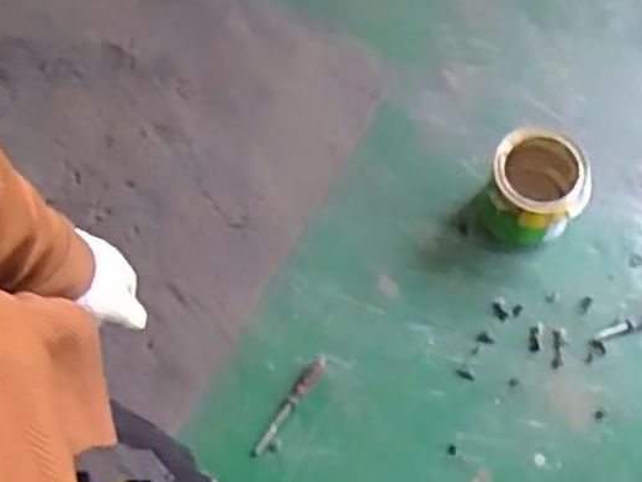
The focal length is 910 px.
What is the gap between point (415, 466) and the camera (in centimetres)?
146.3

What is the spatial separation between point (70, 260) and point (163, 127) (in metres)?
0.998

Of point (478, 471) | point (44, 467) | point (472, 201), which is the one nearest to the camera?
point (44, 467)

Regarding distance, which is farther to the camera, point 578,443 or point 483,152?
point 483,152

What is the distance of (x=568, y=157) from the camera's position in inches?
60.69

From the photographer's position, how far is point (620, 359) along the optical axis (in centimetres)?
150.7

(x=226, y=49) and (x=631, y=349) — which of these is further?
(x=226, y=49)

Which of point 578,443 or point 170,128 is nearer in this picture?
point 578,443

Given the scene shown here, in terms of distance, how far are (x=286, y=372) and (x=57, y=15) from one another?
841mm

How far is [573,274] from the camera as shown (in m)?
1.587

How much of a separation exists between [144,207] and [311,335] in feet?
1.225

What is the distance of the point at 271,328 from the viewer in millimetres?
1546

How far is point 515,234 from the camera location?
1604mm

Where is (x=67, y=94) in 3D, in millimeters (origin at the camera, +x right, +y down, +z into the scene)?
(-466, -268, 1721)

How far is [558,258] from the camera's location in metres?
1.601

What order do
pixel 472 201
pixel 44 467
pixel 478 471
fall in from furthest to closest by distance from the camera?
pixel 472 201
pixel 478 471
pixel 44 467

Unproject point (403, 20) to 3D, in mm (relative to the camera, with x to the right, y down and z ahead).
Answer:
(162, -425, 1776)

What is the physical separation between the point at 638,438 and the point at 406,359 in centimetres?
40.7

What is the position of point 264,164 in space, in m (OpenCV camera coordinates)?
(-0.102, -0.138, 1.673)

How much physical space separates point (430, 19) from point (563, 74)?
0.280m

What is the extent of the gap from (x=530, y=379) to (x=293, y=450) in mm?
415

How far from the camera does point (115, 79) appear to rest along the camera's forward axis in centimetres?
174.7

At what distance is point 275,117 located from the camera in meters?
1.709
